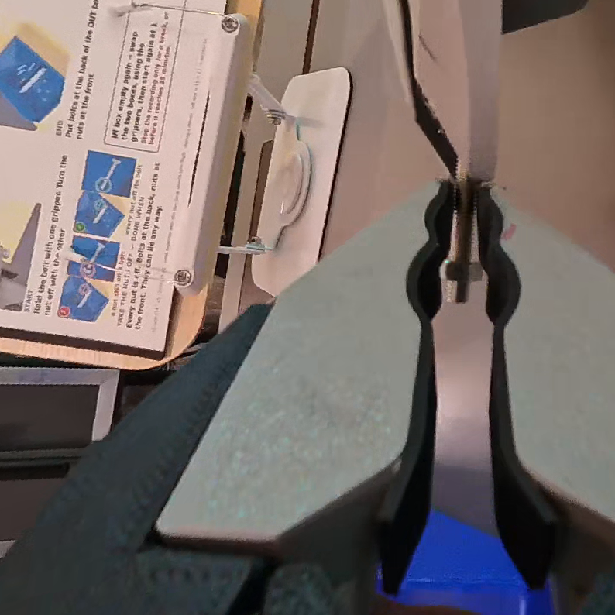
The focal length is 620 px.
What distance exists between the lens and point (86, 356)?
527 millimetres

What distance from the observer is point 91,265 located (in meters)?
0.519

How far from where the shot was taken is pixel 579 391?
76mm

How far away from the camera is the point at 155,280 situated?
0.510 m

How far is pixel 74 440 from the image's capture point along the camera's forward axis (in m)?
0.955

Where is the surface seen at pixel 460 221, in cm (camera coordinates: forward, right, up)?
(13.7, 3.5, 2.0)

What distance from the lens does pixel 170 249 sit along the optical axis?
505 mm

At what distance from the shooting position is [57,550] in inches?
2.91

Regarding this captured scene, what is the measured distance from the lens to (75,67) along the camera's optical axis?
50.7cm

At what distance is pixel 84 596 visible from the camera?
6.9cm

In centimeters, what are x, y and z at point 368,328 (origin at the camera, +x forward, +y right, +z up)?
(9.2, 1.0, -0.3)
